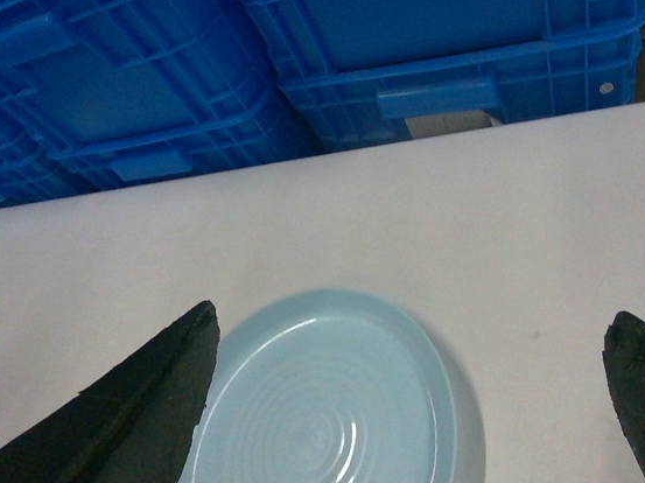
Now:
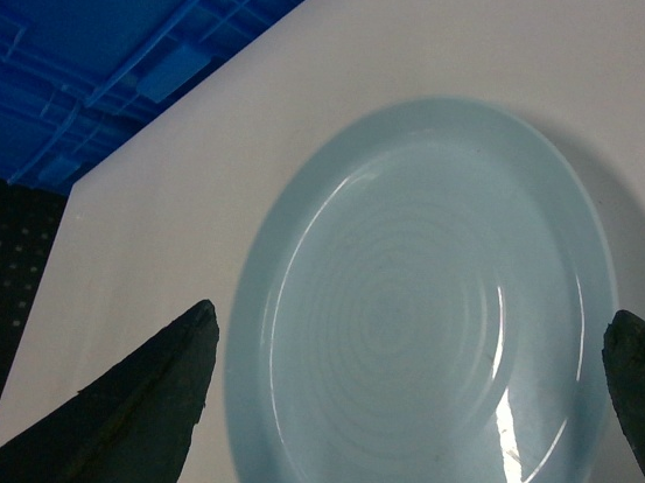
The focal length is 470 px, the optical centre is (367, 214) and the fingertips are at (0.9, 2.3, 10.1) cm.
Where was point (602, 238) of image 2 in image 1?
[454, 426]
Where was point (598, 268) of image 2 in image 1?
[449, 444]
